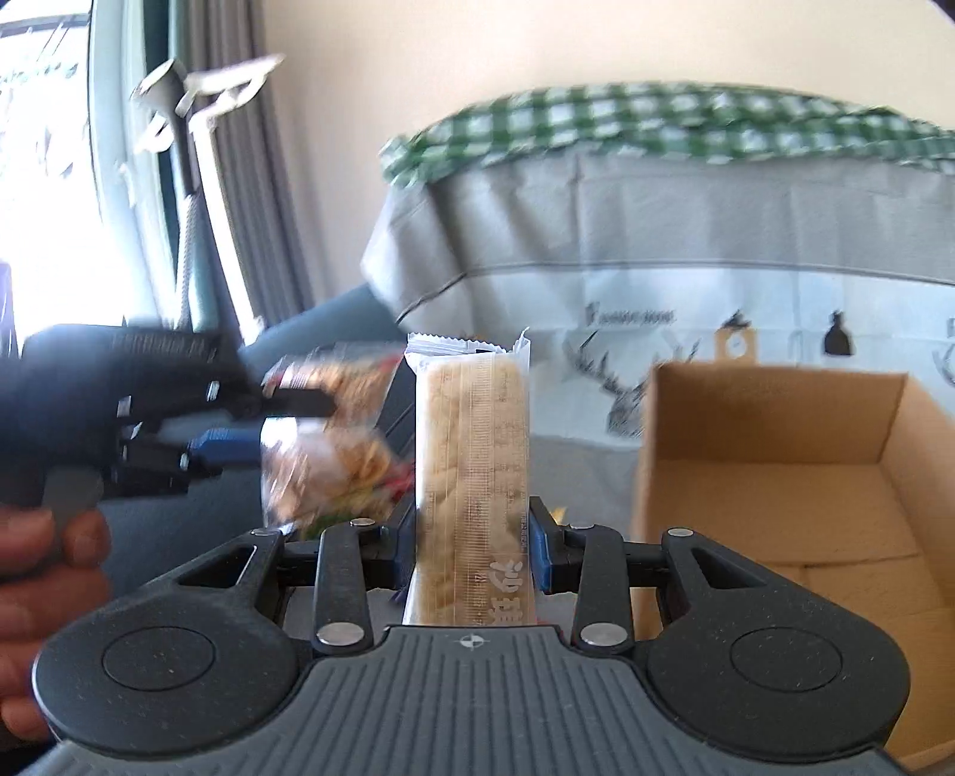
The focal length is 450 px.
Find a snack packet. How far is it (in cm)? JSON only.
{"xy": [472, 569], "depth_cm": 12.0}
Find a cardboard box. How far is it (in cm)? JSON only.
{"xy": [823, 475], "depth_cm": 33.1}
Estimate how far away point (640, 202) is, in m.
0.544
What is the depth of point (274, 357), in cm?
43.1
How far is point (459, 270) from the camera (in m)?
0.619
